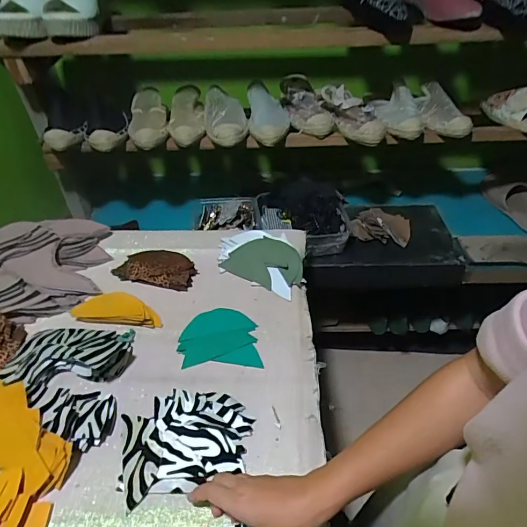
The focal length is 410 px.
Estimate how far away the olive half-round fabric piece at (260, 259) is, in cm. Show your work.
Endpoints: (230, 251), (301, 283)
Real size ≈ 13.8 cm
Apparent size = √((301 - 230)² + (283 - 251)²) = 78 px
Depth = focal length · real size / apparent size = 410 · 13.8 / 78 = 72.5 cm
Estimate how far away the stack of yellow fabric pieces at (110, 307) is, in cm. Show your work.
Endpoints: (70, 311), (160, 319)
Real size ≈ 14.6 cm
Apparent size = √((160 - 70)² + (319 - 311)²) = 90 px
Depth = focal length · real size / apparent size = 410 · 14.6 / 90 = 66.5 cm
